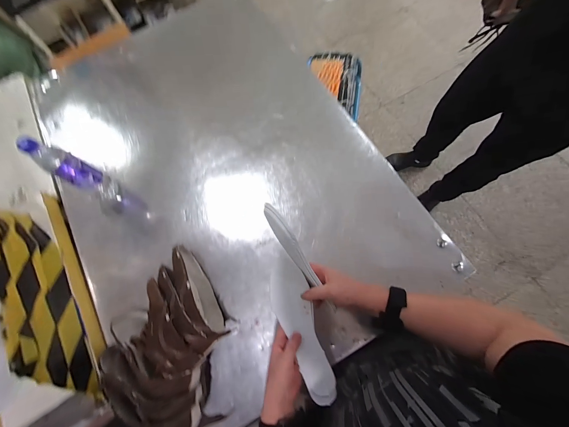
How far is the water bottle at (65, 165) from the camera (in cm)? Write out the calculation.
Opposite edges: (16, 140), (103, 183)
Physical size ≈ 22.8 cm
Size in pixels = √((103 − 16)² + (183 − 140)²) = 97 px
Focal length ≈ 250 px
Distance = focal length × physical size ÷ size in pixels = 250 × 22.8 ÷ 97 = 58.8 cm
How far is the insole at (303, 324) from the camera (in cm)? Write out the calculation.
Opposite edges: (280, 251), (324, 406)
Physical size ≈ 28.2 cm
Size in pixels = √((324 − 280)² + (406 − 251)²) = 161 px
Distance = focal length × physical size ÷ size in pixels = 250 × 28.2 ÷ 161 = 43.8 cm
